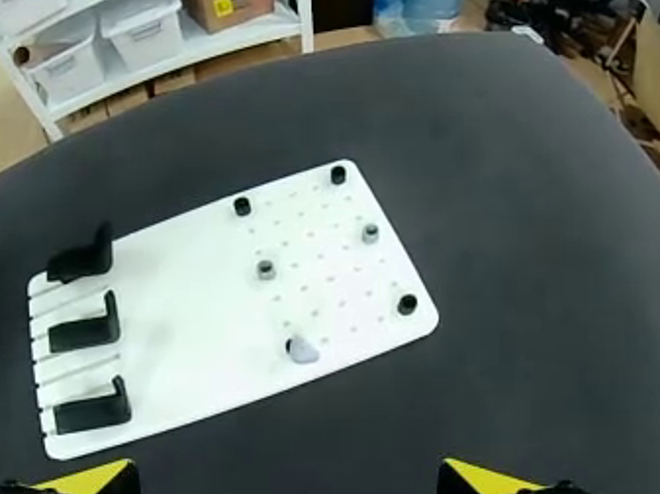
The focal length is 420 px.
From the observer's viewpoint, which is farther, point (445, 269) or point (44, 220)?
point (44, 220)

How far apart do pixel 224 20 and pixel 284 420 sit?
168.7cm

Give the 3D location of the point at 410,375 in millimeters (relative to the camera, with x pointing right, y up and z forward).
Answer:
(54, -83, 260)

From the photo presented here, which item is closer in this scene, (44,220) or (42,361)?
(42,361)

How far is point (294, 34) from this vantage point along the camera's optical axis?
5.196ft

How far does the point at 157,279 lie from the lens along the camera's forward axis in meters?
0.288

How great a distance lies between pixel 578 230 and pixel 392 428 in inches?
9.52

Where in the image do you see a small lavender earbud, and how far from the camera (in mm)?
(304, 349), 232 mm

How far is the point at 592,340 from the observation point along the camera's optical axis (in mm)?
272

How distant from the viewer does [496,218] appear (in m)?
0.326

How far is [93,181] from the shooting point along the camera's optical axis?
353 millimetres

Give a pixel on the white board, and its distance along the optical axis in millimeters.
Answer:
(192, 304), 278 millimeters

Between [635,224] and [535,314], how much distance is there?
0.587ft

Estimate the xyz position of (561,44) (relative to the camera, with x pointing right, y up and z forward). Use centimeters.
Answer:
(121.0, 112.7, 175.6)

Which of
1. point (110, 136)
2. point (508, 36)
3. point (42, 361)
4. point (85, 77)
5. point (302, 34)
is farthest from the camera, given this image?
point (302, 34)

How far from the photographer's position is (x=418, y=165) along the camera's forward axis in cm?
35.2

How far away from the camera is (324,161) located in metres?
0.352

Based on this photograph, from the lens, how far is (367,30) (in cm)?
179.2

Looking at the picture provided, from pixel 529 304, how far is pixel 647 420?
14.4cm
